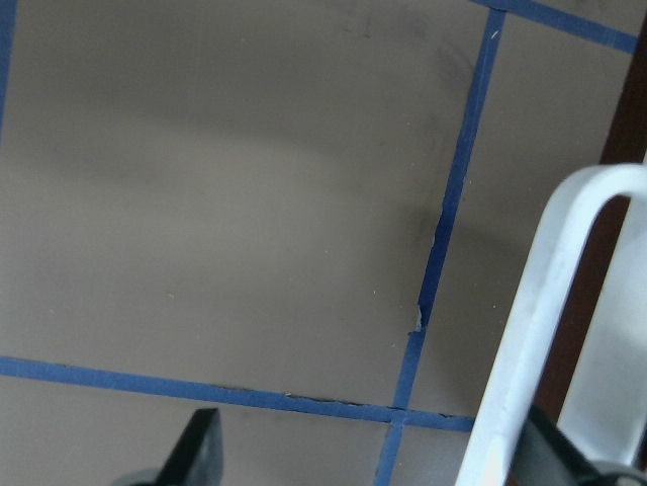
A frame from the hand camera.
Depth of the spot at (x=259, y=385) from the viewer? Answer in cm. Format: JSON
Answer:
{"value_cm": 27}
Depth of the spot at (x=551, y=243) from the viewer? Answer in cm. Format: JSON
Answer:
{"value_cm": 15}
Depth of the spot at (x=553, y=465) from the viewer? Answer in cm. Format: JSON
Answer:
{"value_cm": 12}
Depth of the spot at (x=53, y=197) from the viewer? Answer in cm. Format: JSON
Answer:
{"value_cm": 24}
